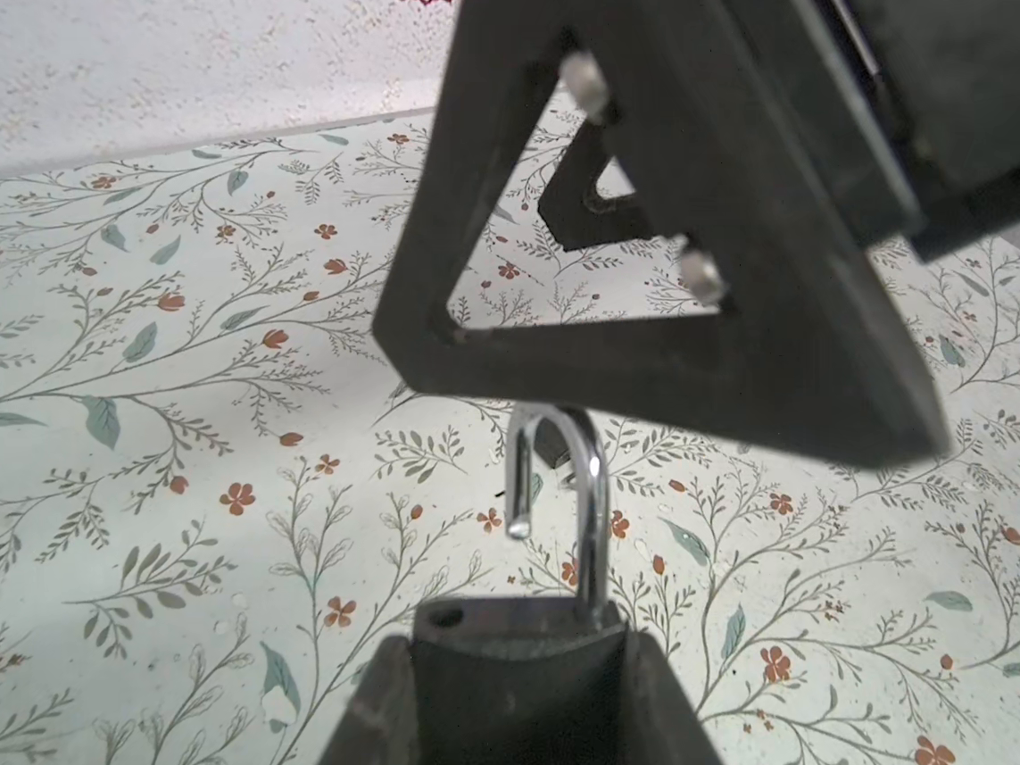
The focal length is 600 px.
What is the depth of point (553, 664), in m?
0.08
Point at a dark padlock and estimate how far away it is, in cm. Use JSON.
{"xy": [518, 661], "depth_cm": 8.3}
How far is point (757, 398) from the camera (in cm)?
6.7
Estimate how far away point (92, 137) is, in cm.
50.5
